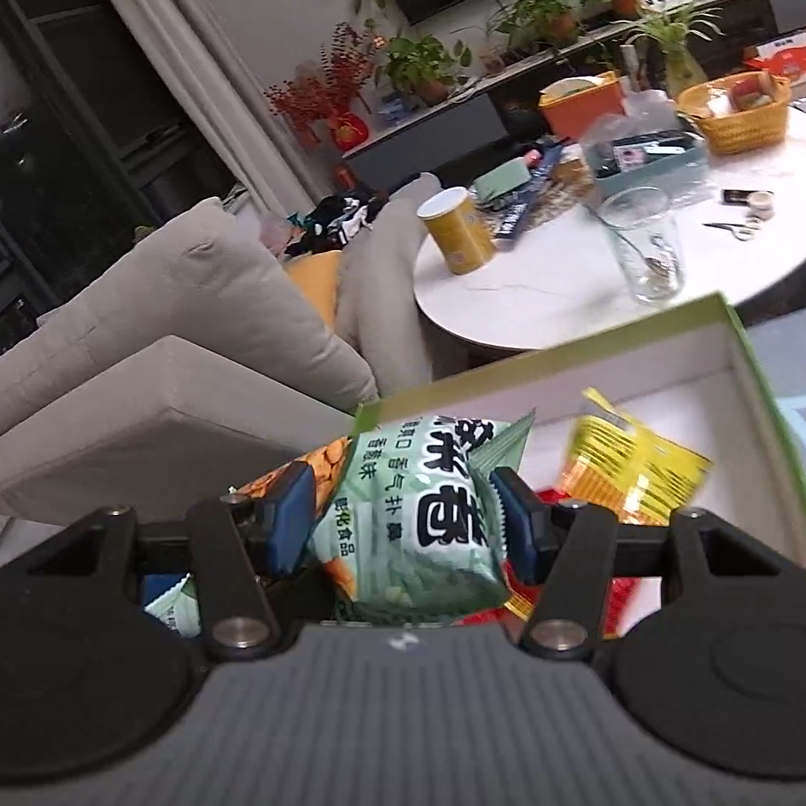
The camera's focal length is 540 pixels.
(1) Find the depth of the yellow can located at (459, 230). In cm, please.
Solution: Roughly 79.1 centimetres
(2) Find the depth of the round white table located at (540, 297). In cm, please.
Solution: Roughly 68.1 centimetres
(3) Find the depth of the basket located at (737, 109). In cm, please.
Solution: Roughly 64.2 centimetres
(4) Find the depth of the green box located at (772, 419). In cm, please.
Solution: Roughly 22.1 centimetres
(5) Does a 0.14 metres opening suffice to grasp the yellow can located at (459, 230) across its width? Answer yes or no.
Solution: Yes
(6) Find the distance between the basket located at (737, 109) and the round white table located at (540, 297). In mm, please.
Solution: Roughly 443 millimetres
